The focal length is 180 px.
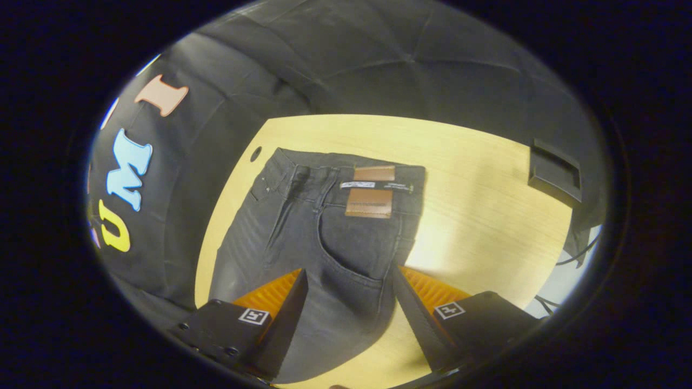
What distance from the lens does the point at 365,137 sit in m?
0.240

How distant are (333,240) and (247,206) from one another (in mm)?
239

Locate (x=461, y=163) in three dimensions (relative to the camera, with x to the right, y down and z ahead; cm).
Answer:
(12.4, -4.3, 15.3)

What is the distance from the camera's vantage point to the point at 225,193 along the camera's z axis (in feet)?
1.585

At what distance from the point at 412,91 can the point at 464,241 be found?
1.606ft

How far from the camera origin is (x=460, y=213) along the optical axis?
13.8cm

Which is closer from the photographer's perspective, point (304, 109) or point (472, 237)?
point (472, 237)

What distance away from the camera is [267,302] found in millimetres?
83

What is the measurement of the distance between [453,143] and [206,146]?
0.797 meters

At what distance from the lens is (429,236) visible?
0.146 meters

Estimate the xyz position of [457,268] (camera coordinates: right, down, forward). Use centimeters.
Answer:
(9.9, 7.0, 12.0)

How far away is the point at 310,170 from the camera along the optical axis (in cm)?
21.3

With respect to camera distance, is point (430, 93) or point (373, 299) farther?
point (430, 93)

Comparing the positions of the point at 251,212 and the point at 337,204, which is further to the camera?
the point at 251,212

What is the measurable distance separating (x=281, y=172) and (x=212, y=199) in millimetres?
590

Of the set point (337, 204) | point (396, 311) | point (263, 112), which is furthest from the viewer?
point (263, 112)

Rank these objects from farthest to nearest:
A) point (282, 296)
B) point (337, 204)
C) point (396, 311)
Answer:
point (337, 204)
point (396, 311)
point (282, 296)

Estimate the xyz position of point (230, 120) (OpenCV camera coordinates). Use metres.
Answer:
(-0.487, -0.372, 0.534)

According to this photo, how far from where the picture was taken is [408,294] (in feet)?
0.310

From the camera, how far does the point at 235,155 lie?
62.7 cm

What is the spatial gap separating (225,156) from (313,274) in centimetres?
71.6

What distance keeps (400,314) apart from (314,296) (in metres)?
0.087

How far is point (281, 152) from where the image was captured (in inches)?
12.94
